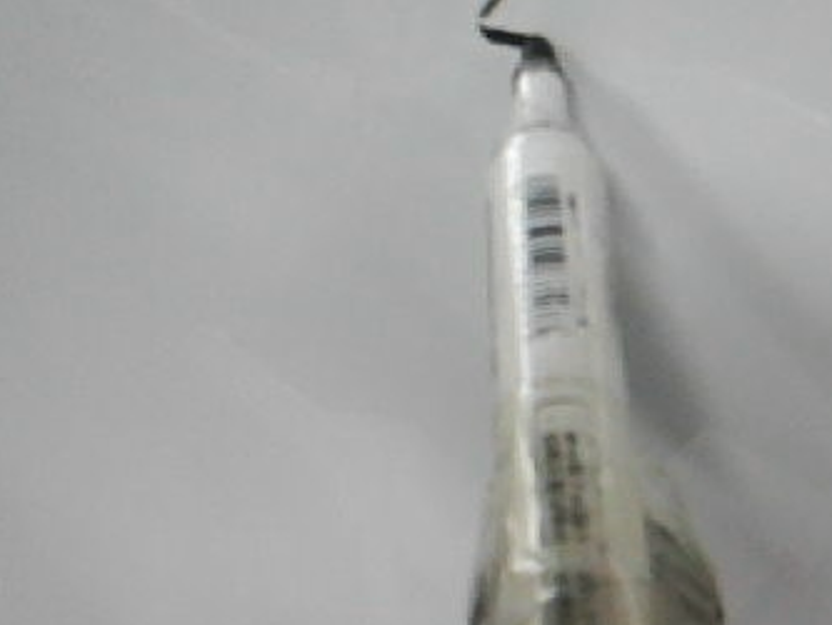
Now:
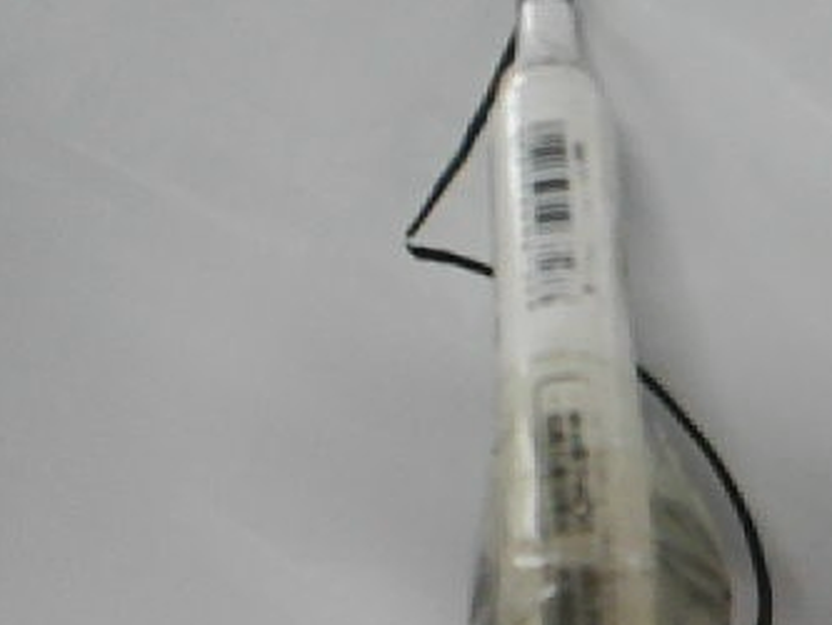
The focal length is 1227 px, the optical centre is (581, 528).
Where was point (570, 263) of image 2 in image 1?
moved
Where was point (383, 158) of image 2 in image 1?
out of view
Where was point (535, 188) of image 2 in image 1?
moved
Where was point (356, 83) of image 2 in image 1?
out of view
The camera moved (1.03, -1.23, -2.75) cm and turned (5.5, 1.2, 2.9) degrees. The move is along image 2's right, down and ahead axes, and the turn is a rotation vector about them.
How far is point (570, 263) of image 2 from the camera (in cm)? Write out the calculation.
In image 1: it moved, so can't triangulate
Estimated depth ≈ 11.9 cm
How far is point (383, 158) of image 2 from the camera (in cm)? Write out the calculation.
In image 1: out of view, so can't triangulate
Estimated depth ≈ 19.0 cm
